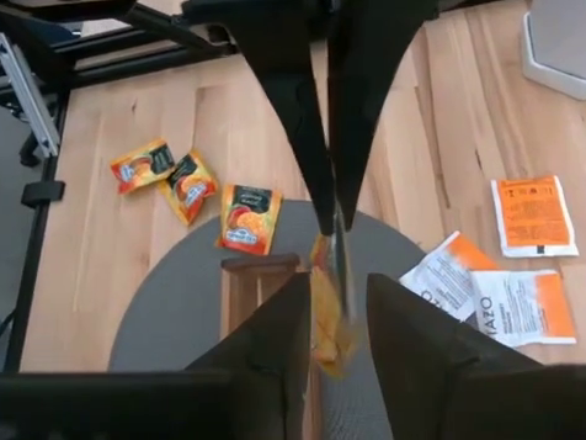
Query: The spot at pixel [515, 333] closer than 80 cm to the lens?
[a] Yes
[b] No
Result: [a]
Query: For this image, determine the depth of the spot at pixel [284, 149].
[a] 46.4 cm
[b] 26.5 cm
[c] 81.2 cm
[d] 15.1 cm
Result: [a]
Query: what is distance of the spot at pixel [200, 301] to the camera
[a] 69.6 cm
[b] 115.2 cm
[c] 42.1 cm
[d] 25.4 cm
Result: [c]
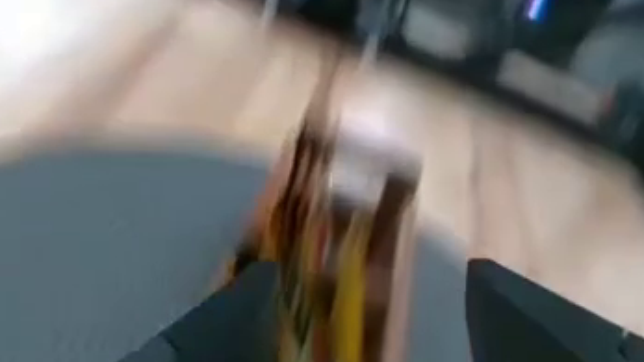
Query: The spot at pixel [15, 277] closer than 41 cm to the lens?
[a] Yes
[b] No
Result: [a]
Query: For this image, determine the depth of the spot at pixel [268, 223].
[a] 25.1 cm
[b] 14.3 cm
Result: [a]
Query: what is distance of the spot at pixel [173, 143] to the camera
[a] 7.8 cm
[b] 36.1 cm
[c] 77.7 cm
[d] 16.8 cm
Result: [b]
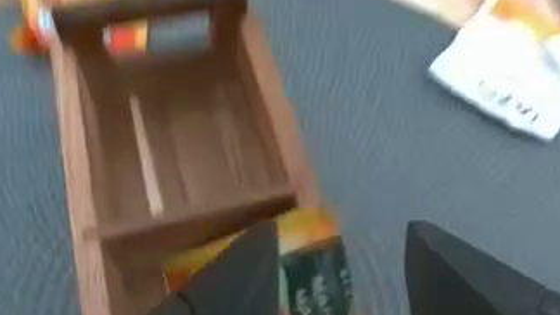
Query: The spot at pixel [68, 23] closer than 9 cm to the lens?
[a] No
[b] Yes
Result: [a]
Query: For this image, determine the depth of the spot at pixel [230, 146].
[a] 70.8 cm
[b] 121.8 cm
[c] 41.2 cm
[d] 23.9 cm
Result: [d]
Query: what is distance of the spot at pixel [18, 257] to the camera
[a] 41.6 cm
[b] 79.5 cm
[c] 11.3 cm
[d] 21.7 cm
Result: [d]
